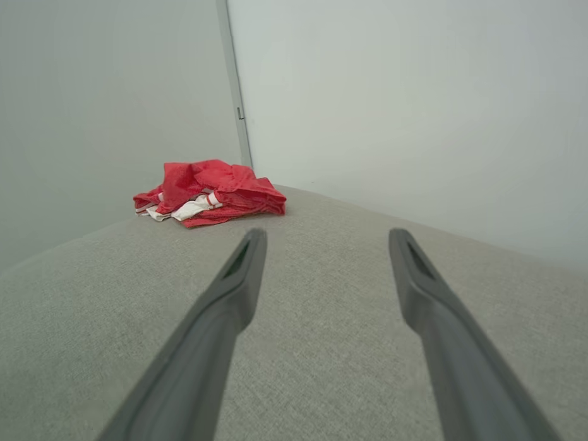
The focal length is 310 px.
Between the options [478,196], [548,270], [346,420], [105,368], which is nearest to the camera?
[346,420]

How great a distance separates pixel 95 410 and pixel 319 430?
160mm

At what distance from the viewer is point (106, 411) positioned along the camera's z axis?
220mm

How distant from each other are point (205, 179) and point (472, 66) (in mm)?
454

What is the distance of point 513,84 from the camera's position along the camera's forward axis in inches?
16.60

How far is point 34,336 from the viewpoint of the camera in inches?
11.88

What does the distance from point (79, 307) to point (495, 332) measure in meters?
0.391

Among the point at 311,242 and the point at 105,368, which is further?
the point at 311,242

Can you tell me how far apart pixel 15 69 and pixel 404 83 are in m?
0.744

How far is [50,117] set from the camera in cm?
66.8

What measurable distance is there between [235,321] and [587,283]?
1.244 ft

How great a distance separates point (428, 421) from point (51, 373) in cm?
29.0

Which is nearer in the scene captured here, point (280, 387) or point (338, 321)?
point (280, 387)

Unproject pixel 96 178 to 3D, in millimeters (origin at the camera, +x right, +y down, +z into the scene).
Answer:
(-460, -99, 754)

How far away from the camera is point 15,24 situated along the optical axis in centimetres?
59.2

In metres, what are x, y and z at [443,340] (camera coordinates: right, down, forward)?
(0.033, 0.027, 0.065)

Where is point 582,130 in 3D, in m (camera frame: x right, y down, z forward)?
(0.396, -0.125, 0.375)

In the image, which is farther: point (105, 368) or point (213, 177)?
point (213, 177)

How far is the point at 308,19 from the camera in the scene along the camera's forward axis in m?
0.665

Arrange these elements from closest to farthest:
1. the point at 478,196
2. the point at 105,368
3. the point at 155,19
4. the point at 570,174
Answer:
1. the point at 105,368
2. the point at 570,174
3. the point at 478,196
4. the point at 155,19

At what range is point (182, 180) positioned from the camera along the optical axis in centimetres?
48.7

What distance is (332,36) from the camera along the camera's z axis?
632mm

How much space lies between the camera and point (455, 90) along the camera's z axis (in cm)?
48.5
